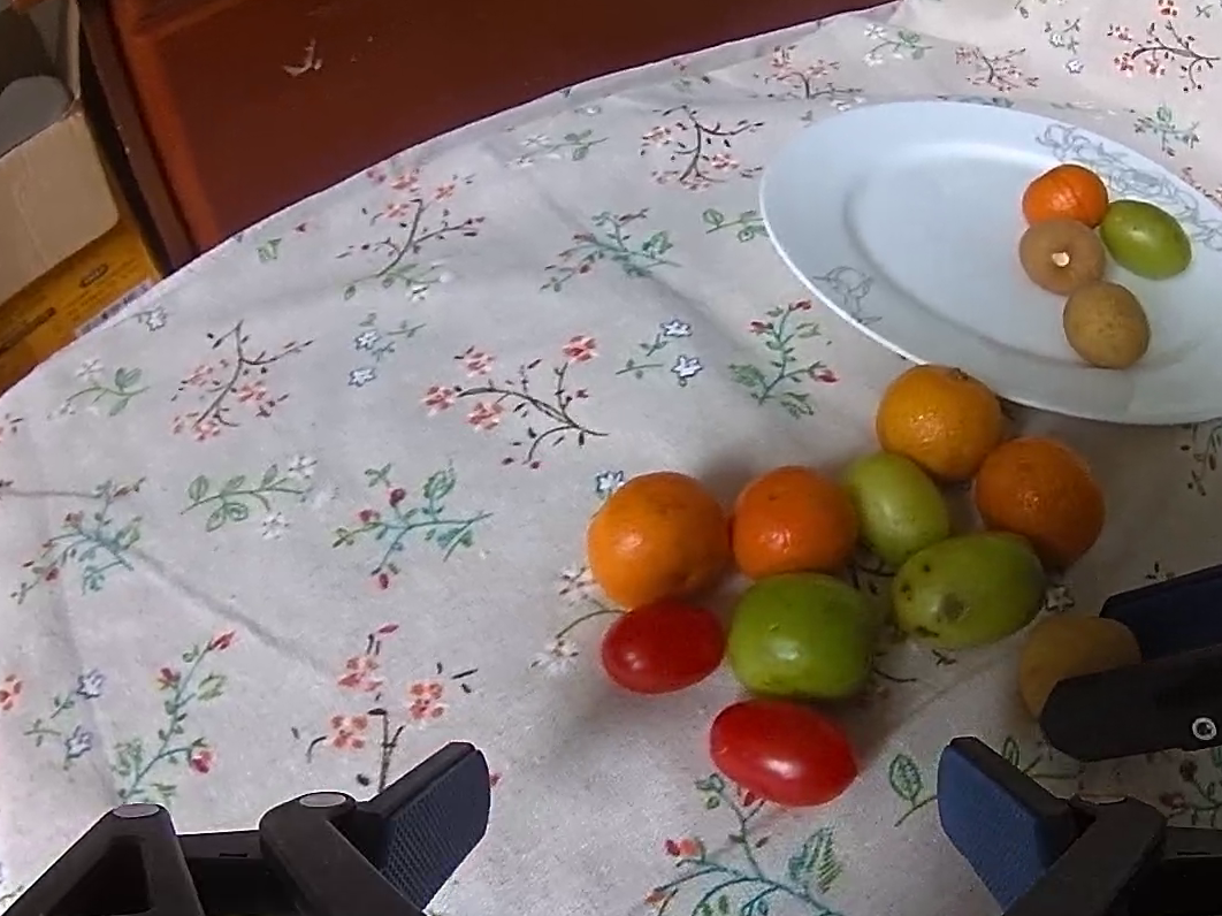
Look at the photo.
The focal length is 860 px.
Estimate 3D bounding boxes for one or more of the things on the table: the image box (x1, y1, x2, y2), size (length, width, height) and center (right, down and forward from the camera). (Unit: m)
red cherry tomato: [710, 700, 857, 807], [0.028, 0.019, 0.015], [0.034, 0.062, 0.165] m

